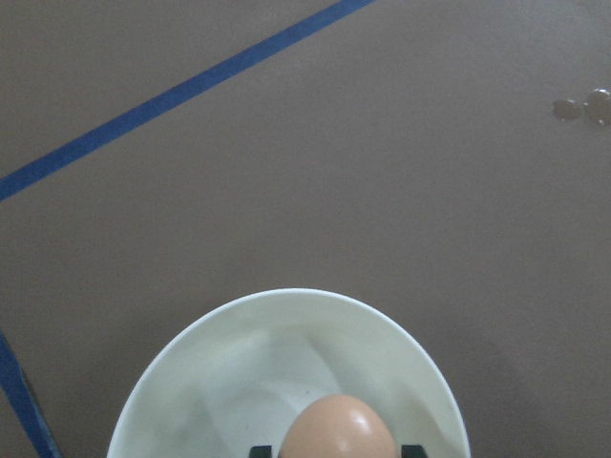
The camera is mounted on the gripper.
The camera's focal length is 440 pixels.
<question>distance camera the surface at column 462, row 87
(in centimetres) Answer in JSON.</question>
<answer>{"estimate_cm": 25}</answer>
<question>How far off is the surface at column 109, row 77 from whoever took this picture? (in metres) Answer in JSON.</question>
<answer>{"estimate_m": 0.22}</answer>
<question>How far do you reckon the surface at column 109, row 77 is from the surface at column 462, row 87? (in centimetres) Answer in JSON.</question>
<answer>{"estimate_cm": 19}</answer>
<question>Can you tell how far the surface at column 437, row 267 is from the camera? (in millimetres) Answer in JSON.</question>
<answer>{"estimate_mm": 216}</answer>
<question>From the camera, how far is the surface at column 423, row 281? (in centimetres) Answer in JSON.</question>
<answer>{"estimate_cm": 21}</answer>
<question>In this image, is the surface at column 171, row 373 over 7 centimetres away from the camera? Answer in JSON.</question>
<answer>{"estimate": true}</answer>
